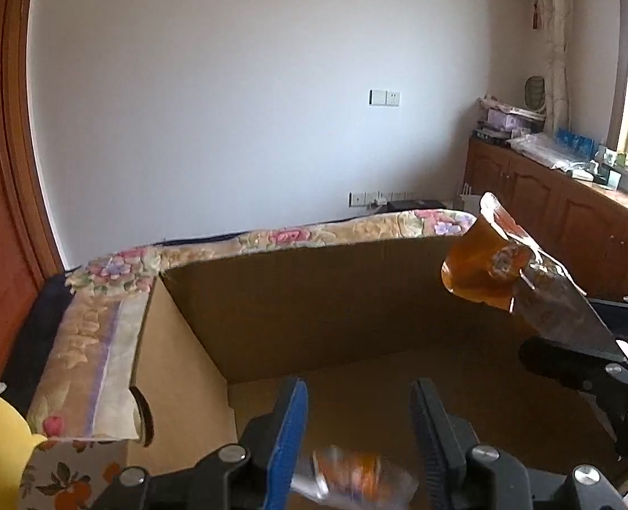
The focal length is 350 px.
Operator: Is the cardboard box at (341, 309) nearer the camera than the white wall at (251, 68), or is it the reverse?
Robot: the cardboard box
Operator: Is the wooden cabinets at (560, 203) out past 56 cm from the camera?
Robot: yes
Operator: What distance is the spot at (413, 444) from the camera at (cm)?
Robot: 23.1 cm
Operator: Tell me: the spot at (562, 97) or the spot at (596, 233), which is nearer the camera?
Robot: the spot at (596, 233)
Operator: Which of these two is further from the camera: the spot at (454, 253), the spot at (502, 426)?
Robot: the spot at (502, 426)
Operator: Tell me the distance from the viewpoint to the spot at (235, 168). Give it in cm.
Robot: 174.9 cm
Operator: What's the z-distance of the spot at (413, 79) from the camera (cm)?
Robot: 169.1 cm
